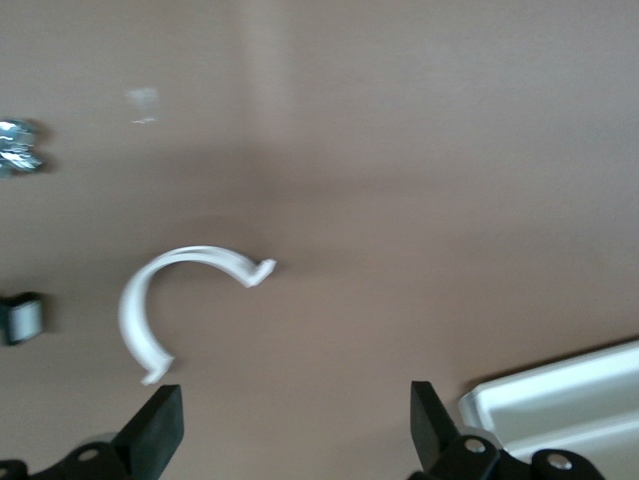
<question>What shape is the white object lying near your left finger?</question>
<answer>A curved arc, like a C</answer>
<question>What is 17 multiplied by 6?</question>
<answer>102</answer>
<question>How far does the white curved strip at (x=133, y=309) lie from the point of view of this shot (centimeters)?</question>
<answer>41.6 cm</answer>
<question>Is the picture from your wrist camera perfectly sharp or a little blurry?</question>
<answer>A little blurry</answer>
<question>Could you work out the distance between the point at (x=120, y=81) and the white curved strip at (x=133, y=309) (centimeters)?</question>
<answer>22.9 cm</answer>
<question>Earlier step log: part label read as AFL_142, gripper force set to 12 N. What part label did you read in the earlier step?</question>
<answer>AFL_142</answer>
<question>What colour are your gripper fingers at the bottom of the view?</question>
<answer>Black</answer>
